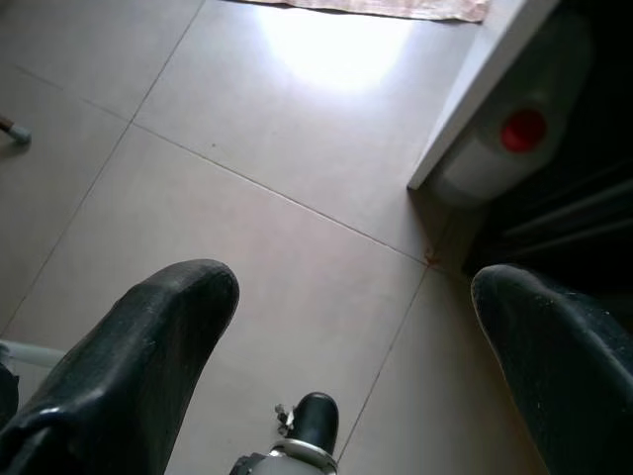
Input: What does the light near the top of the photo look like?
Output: A bright, washed-out glare
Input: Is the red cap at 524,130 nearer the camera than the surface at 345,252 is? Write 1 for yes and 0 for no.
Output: 1
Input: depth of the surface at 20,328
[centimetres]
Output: 65.6
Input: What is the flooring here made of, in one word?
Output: Tile
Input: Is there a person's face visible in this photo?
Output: No, there isn't.
